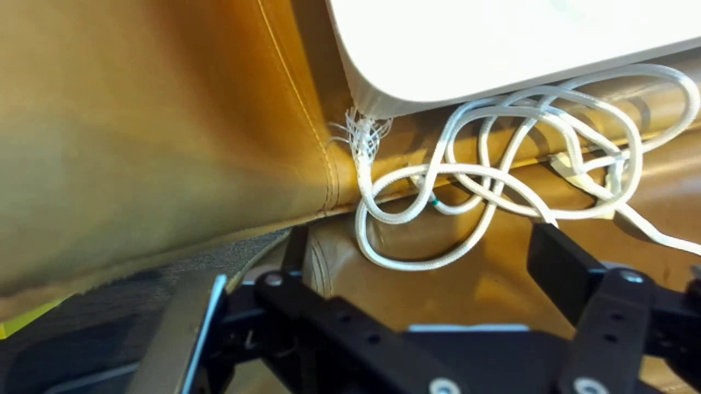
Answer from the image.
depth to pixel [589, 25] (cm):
28.1
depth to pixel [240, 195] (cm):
16.1
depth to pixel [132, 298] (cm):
100.1
